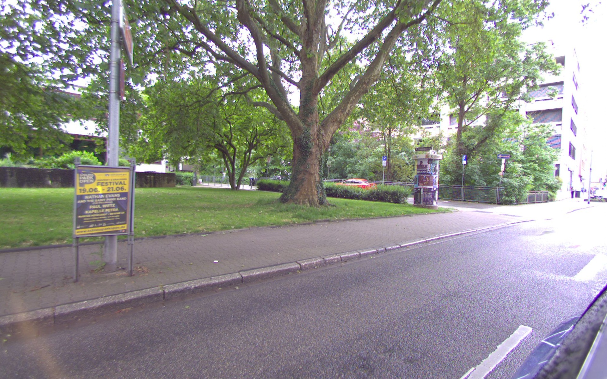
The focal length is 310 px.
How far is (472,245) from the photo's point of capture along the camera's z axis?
26.5 feet

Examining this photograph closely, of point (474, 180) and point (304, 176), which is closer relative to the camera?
point (304, 176)

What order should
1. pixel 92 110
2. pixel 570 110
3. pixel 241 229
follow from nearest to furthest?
pixel 241 229, pixel 92 110, pixel 570 110

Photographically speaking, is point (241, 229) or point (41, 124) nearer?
point (241, 229)

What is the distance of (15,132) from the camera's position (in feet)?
47.7

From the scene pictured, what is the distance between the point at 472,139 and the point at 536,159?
9291mm

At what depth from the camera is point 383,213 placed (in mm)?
12377

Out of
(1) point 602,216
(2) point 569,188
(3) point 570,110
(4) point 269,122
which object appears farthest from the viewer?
(2) point 569,188

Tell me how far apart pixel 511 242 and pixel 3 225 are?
1211 centimetres

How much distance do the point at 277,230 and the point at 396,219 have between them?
5.21 meters

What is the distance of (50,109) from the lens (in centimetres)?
1166

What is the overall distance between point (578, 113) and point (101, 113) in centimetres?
5874

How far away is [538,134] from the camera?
28988mm

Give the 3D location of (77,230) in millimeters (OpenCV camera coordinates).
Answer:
(-2934, 567, 4147)

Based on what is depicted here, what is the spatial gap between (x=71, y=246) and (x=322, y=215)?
6802 mm

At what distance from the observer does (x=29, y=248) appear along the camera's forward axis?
5.53m

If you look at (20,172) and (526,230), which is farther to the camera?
(20,172)

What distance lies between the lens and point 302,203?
12.0 m

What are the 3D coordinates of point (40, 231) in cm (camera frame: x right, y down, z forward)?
(-518, 88, 628)

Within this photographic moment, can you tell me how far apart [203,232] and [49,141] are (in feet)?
35.4

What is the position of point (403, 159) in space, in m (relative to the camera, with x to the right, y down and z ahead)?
(11.99, -3.00, 36.28)

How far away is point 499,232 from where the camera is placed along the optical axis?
1016cm

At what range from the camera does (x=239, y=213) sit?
10.2m
